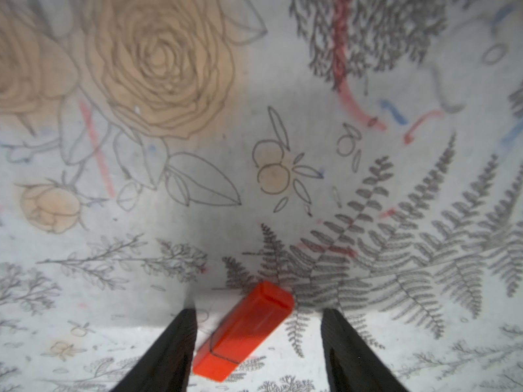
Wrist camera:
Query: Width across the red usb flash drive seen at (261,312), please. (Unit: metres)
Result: 0.019 m
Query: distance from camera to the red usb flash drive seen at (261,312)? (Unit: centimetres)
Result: 8.8 cm
